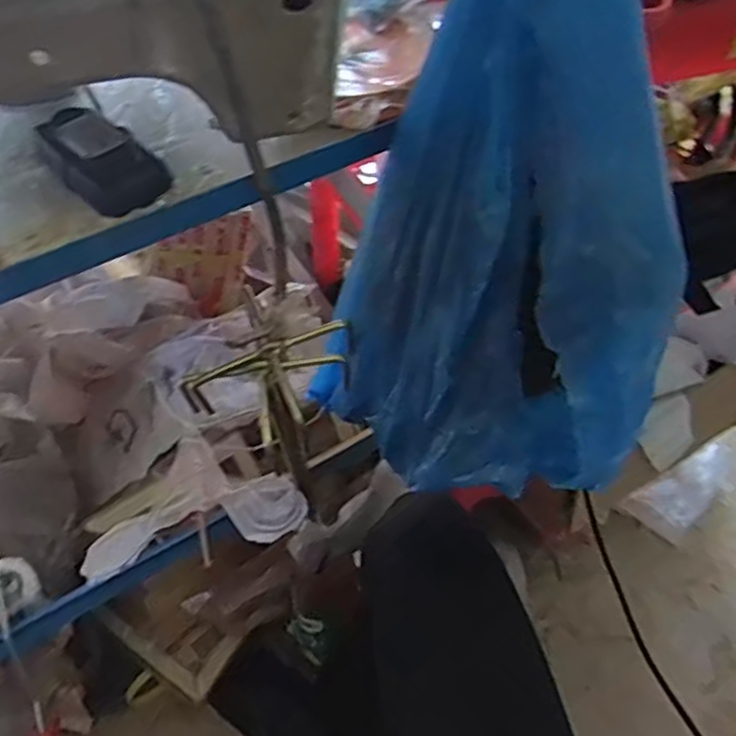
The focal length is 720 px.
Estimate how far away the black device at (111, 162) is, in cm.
45.3
